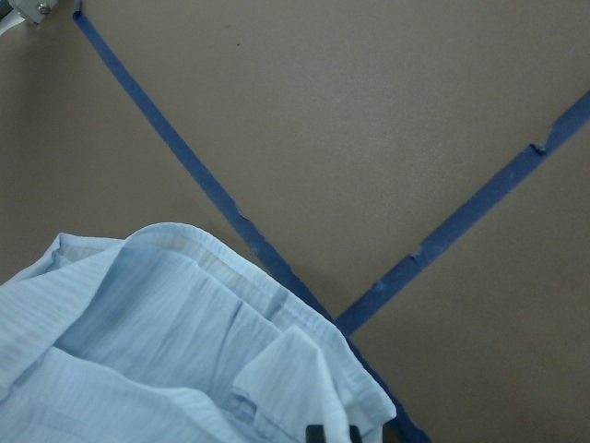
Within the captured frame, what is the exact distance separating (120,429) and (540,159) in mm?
221

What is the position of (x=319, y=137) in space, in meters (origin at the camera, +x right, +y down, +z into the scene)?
(0.013, -0.046, 0.236)

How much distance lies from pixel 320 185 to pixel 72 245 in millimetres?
154

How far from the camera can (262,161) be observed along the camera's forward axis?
24.4 cm

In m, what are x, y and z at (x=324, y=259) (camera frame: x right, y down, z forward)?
(0.013, 0.019, 0.207)

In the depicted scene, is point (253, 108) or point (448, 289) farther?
point (253, 108)

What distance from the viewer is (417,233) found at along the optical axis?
196 mm

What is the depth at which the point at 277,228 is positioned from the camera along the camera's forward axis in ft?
0.733

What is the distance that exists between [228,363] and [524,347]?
0.123 m

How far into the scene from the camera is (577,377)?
157 mm

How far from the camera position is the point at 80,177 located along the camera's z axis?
0.967ft

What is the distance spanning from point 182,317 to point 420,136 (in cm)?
14.7

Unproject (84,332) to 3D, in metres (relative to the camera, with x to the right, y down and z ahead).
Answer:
(-0.103, 0.055, 0.208)

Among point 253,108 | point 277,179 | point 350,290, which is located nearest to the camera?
point 350,290

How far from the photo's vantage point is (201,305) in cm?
20.2

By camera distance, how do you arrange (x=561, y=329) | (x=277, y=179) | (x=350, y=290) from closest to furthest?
1. (x=561, y=329)
2. (x=350, y=290)
3. (x=277, y=179)

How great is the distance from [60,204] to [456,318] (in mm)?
261

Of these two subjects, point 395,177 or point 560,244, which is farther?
point 395,177

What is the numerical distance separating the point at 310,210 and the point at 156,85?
160 millimetres

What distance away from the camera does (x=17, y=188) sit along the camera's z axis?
12.42 inches

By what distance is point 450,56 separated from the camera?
0.225 m

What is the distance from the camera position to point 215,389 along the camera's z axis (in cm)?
19.0

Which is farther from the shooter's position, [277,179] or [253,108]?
[253,108]
